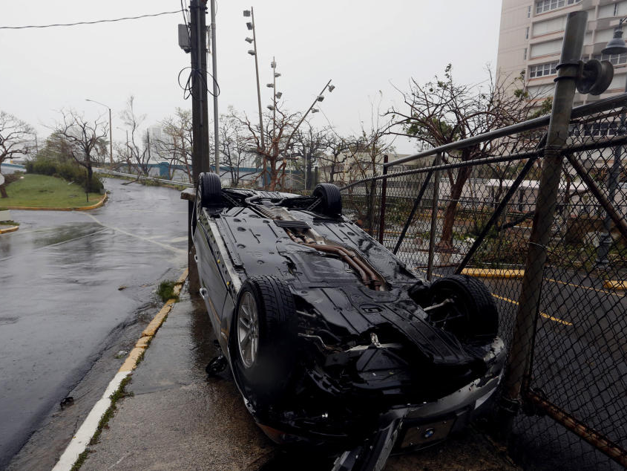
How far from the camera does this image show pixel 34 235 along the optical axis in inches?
553

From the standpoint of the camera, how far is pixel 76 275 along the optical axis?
7.82 m

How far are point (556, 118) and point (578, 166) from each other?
318 millimetres

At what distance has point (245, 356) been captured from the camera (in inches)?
97.5

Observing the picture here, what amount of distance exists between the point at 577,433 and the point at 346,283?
65.9 inches

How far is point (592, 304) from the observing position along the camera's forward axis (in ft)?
21.5

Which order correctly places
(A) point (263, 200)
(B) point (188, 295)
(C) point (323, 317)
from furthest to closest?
1. (B) point (188, 295)
2. (A) point (263, 200)
3. (C) point (323, 317)

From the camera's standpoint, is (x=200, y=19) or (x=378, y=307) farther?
(x=200, y=19)

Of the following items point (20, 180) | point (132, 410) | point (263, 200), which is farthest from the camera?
point (20, 180)

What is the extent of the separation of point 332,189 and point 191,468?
3.42 m

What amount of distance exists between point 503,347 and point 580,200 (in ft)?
3.66

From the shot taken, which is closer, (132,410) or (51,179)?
(132,410)

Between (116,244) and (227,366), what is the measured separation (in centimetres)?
1046

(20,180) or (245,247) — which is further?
(20,180)

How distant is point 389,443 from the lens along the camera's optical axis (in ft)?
6.32

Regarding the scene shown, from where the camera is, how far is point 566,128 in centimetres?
233

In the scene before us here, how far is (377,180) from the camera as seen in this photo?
5.55m

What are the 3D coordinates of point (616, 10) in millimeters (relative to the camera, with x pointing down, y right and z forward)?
(-22418, 30242, 39126)

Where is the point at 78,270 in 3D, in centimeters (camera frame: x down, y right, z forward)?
(78, -535, 839)

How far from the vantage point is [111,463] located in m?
2.38

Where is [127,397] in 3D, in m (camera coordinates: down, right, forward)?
(1.38, -1.59, 3.17)

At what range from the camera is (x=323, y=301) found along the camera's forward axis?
2638 mm

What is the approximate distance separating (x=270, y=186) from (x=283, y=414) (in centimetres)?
1385
